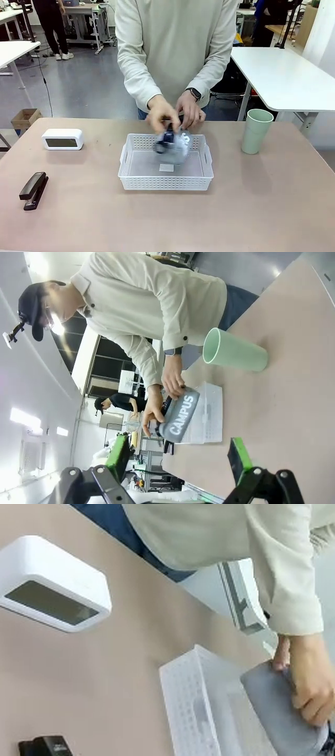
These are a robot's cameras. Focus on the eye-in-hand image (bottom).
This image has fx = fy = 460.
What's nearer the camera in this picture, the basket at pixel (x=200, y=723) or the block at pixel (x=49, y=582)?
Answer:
The closer one is the block.
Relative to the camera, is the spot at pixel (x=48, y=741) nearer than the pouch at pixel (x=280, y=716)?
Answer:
Yep.
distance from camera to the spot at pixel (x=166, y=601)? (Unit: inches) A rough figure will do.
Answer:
Depth: 33 inches.
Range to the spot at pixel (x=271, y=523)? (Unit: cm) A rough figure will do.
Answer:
The camera is 62 centimeters from the spot at pixel (x=271, y=523).
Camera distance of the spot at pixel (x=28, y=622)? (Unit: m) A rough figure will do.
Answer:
The camera is 0.48 meters from the spot at pixel (x=28, y=622).
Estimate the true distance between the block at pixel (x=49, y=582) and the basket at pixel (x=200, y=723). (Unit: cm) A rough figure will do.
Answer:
About 31 centimeters.
